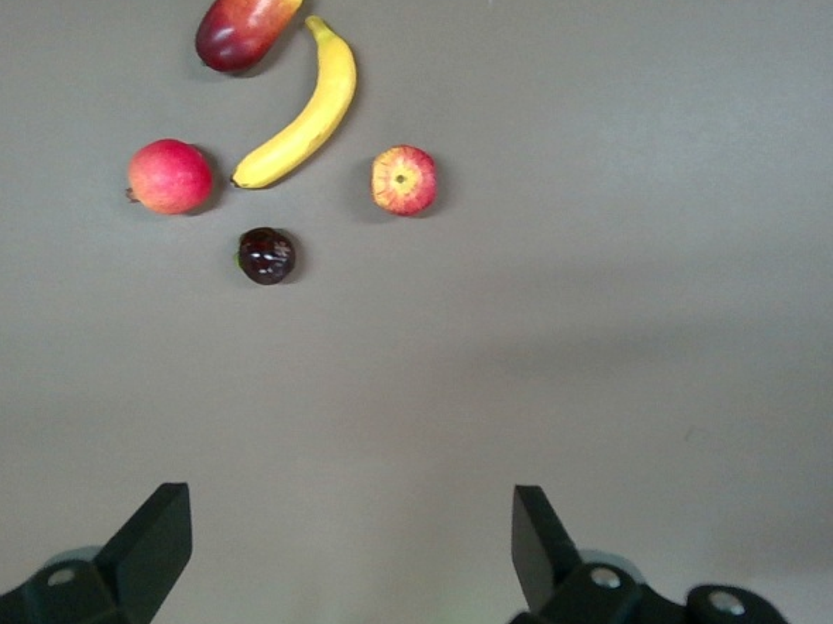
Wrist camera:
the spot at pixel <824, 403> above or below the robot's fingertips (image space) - Above.
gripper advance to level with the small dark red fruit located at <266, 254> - 403 millimetres.
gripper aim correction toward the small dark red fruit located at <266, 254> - 113 millimetres left, then 80 millimetres up.
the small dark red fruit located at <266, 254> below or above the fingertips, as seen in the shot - Above.
